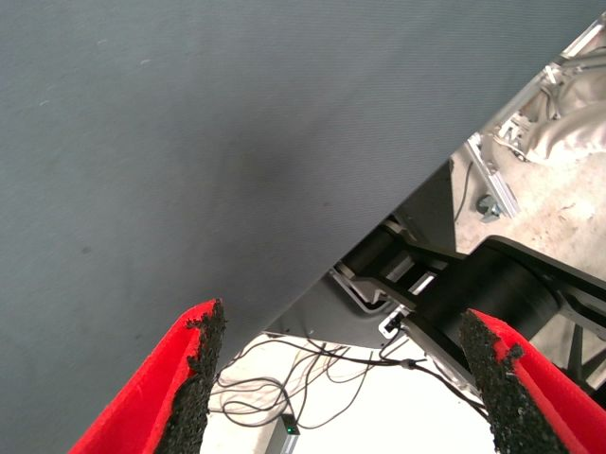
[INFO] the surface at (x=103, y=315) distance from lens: 6.4 inches
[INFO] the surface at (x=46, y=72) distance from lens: 5.2 inches
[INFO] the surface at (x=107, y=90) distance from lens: 5.5 inches
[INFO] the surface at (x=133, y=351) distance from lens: 6.7 inches
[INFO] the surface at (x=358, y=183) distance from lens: 7.3 inches
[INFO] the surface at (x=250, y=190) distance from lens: 6.6 inches
